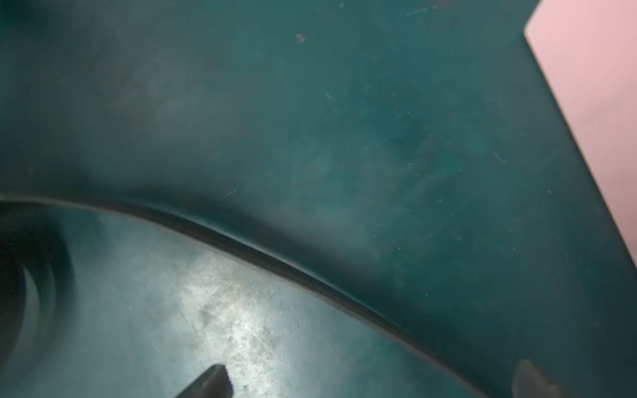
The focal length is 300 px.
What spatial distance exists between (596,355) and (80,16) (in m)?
0.41

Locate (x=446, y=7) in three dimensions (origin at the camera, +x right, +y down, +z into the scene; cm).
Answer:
(9.2, -12.6, 20.7)

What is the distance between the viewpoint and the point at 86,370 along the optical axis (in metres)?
0.20

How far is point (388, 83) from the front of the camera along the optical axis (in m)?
0.20

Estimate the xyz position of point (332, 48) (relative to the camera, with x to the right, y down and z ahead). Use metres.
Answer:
(0.012, -0.098, 0.216)

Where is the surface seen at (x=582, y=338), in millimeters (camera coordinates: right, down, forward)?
(158, 78, 151)

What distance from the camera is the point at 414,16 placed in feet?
0.69

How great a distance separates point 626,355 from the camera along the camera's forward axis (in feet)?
0.48

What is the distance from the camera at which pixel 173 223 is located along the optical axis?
20.7cm

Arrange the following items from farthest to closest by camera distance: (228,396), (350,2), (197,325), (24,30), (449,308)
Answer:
(24,30)
(350,2)
(197,325)
(449,308)
(228,396)

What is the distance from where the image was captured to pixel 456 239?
6.93 inches

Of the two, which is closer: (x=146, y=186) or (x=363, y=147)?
(x=363, y=147)

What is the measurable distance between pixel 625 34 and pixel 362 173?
14.7cm

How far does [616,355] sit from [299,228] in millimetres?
204

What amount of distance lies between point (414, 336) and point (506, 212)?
0.306 ft

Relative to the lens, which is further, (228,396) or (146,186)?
(146,186)

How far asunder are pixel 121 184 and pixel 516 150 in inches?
10.50

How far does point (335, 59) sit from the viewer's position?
21.4cm

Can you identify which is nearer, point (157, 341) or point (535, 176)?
point (535, 176)

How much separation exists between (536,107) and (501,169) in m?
0.05

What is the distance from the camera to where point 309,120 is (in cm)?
20.9

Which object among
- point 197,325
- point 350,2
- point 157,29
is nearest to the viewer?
point 197,325

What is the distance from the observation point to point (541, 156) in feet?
0.58
